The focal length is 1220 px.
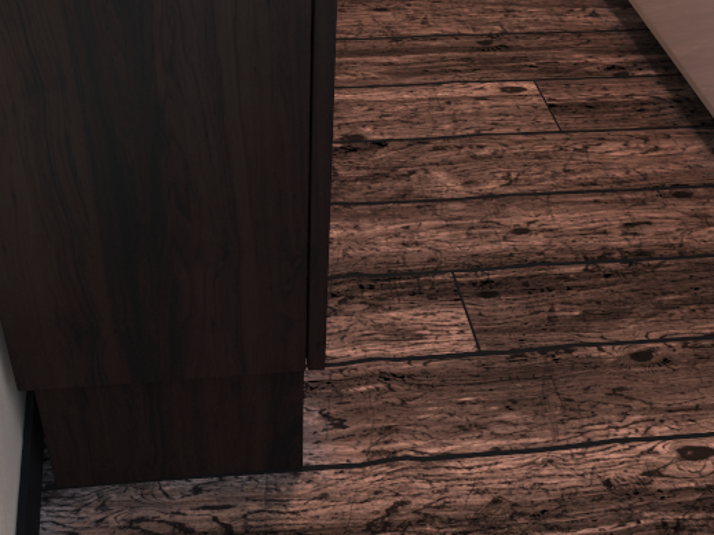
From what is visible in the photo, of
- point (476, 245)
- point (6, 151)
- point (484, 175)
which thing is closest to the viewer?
point (6, 151)

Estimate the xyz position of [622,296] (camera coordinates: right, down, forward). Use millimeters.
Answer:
(426, 47, 1948)

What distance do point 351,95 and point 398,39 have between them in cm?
27

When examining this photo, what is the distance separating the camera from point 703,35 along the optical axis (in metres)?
2.25

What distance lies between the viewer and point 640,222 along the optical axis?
6.94 ft

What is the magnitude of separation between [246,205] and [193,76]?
169 millimetres

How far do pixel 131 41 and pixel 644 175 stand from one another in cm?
133

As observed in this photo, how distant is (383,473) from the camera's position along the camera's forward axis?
5.34 feet

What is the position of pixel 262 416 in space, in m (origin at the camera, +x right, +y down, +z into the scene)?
(-0.12, 0.19, 1.54)

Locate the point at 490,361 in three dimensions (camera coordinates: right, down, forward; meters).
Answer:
(0.20, 0.14, 1.81)

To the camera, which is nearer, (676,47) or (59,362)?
(59,362)

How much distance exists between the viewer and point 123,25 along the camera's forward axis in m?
1.12

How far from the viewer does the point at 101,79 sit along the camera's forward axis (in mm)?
1153

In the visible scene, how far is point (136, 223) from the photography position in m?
1.28

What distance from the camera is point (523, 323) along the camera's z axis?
1884mm

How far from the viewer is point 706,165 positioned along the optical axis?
2272 millimetres

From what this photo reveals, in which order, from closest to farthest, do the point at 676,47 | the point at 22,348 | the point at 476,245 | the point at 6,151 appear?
the point at 6,151 → the point at 22,348 → the point at 476,245 → the point at 676,47

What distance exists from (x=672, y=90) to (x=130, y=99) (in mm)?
1593

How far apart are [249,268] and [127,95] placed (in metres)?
0.26

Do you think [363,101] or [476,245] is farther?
[363,101]

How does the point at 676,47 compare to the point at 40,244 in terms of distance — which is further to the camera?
the point at 676,47

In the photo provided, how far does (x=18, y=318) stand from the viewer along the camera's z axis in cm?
135

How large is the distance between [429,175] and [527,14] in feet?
2.37
